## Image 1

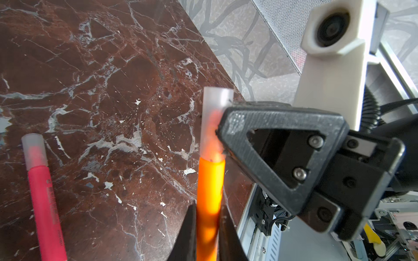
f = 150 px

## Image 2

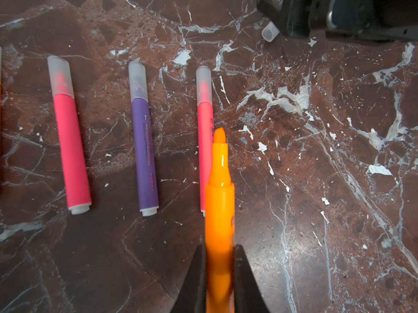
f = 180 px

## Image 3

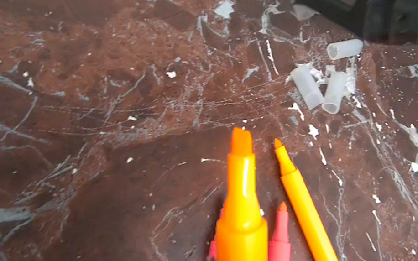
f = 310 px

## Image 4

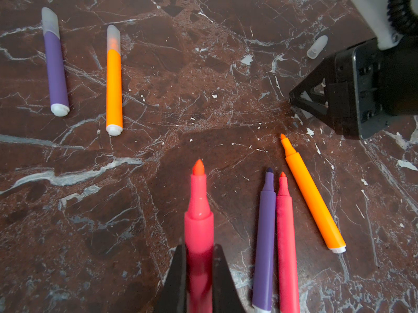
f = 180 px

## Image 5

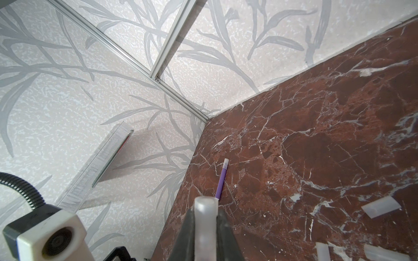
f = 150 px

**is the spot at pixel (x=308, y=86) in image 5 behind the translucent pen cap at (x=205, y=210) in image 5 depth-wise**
yes

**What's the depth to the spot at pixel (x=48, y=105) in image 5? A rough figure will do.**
About 0.58 meters from the camera.

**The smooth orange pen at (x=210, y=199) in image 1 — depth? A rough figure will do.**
Close to 0.08 meters.

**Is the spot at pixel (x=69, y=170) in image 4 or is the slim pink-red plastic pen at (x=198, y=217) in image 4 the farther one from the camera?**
I'd go with the spot at pixel (x=69, y=170) in image 4.

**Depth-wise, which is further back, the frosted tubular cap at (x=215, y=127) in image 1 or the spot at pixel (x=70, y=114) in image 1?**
The spot at pixel (x=70, y=114) in image 1 is more distant.

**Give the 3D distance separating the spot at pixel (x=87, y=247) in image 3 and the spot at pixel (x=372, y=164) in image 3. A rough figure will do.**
~0.24 meters

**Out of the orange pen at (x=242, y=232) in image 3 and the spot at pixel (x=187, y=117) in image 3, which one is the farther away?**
The spot at pixel (x=187, y=117) in image 3, I'd say.

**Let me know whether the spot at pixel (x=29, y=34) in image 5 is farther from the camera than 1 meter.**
no

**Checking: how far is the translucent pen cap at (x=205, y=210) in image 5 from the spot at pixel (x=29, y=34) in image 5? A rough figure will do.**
They're about 0.95 meters apart.

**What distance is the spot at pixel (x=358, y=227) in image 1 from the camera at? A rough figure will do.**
Roughly 0.09 meters from the viewpoint.

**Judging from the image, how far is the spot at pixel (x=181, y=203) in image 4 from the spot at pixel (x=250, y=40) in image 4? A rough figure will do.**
Somewhere around 0.24 meters.

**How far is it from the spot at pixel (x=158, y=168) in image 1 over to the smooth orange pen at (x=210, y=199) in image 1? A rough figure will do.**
The distance is about 0.19 meters.

